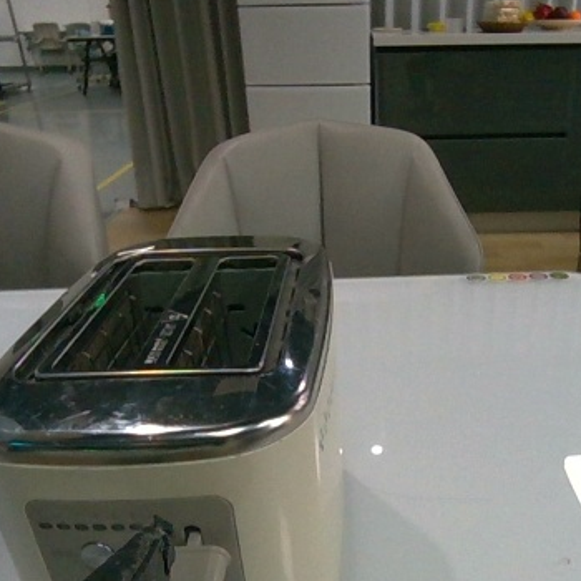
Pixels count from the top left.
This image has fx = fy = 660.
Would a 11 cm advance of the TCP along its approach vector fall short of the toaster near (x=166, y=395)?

yes

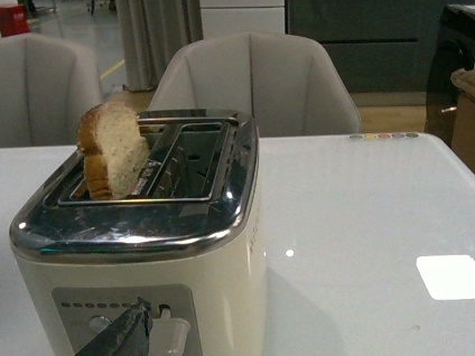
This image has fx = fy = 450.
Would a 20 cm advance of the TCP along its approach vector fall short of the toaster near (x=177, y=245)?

no

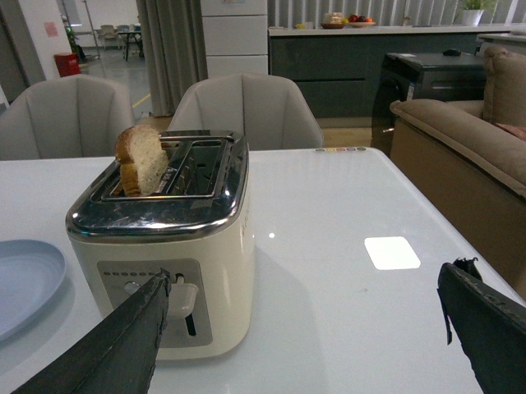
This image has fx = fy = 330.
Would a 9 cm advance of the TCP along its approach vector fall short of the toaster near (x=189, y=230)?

yes

